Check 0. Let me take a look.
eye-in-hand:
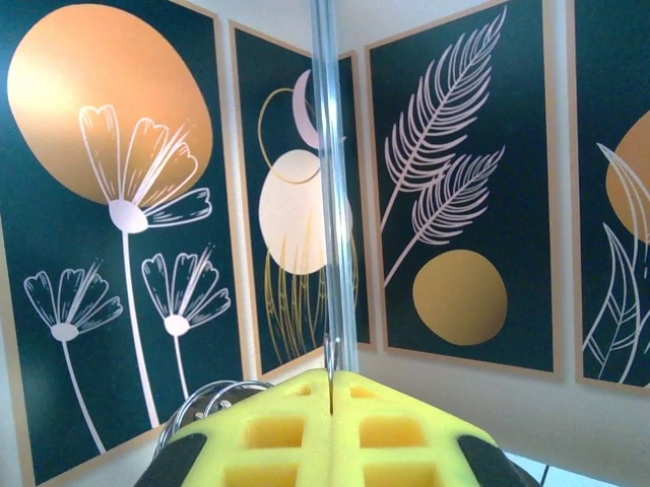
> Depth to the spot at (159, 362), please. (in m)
0.567 m, roughly.
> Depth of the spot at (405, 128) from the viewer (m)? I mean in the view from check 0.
Approximately 0.771 m.
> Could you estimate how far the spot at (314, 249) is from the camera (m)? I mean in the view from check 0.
Approximately 0.845 m.
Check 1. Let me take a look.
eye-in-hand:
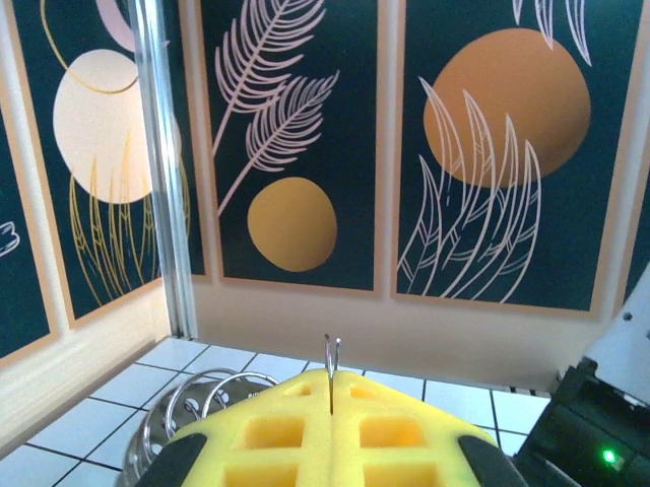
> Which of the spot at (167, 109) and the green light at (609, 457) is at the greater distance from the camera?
The farther one is the spot at (167, 109).
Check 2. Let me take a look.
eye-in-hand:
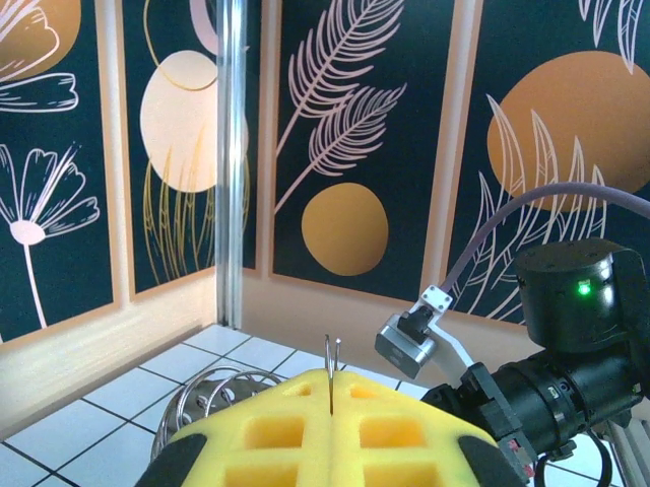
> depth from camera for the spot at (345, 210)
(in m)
I'd estimate 0.760 m.
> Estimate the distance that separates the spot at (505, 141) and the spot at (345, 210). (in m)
I get 0.294 m.
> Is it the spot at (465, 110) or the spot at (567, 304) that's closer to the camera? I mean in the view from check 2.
That's the spot at (567, 304).
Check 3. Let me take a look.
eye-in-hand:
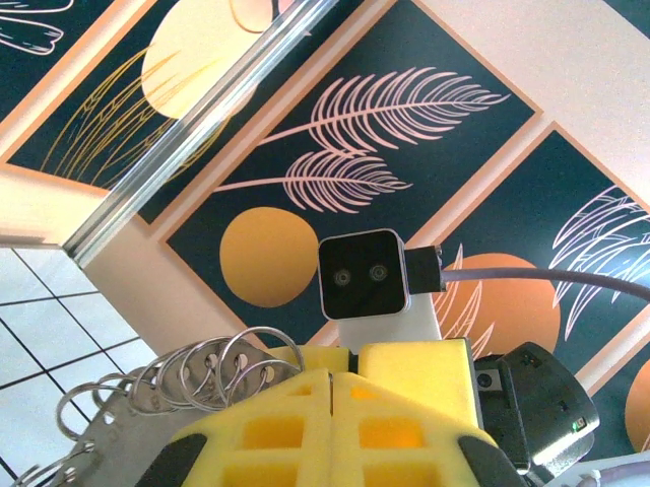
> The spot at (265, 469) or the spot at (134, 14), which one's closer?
Looks like the spot at (265, 469).
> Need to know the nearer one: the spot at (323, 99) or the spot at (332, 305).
Pretty sure it's the spot at (332, 305).
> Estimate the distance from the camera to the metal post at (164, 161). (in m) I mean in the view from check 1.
0.760 m or so.
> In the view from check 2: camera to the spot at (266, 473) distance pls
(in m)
It's 0.059 m away.
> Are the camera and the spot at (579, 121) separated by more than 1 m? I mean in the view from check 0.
no
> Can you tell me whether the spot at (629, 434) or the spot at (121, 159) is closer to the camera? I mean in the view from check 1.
Looks like the spot at (629, 434).
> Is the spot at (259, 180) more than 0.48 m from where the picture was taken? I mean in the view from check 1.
yes
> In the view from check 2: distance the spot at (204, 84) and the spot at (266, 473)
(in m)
Somewhere around 0.794 m.
